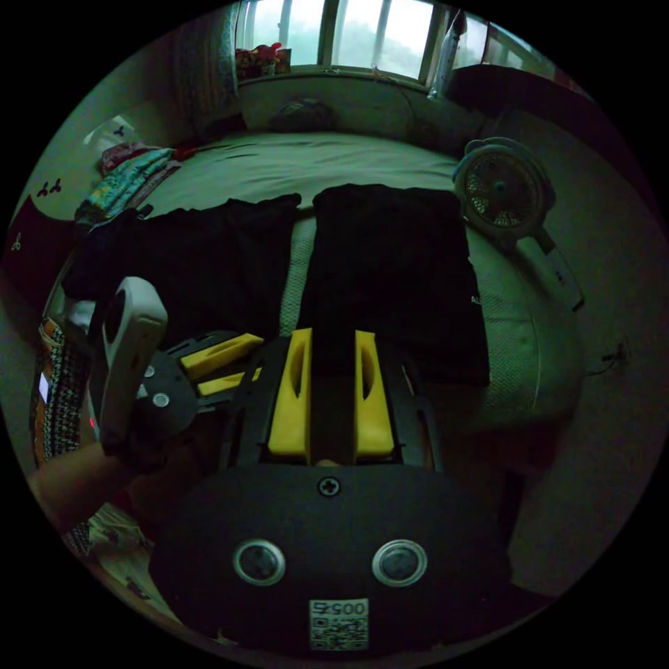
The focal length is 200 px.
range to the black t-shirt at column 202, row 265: 34.7 centimeters.
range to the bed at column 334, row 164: 56.2 centimeters.
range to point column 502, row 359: 30.8 centimeters.
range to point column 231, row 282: 33.0 centimeters.
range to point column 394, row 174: 55.3 centimeters.
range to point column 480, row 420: 29.5 centimeters.
